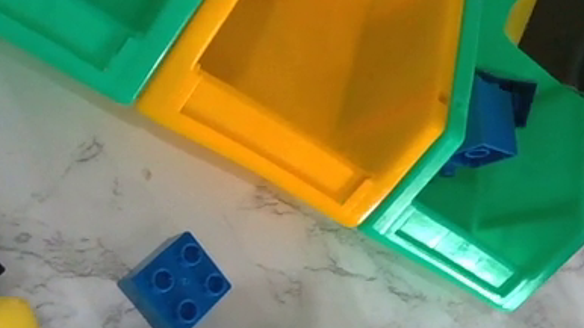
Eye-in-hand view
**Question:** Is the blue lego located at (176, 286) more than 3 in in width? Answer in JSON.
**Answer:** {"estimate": false}

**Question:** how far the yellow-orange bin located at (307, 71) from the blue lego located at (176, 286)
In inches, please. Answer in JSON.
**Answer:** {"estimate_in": 5.8}

